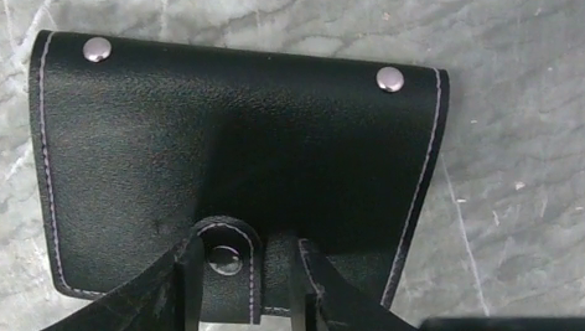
The image puts point 410,223 at a depth of 157 millimetres.
Point 450,158 has a depth from the camera of 163 millimetres.
From the look of it, point 469,4 is 146 millimetres from the camera.
Point 450,158 lies at a distance from point 50,176 of about 116 millimetres.
The 3D distance between point 469,4 and point 410,223 comes to 62 millimetres.
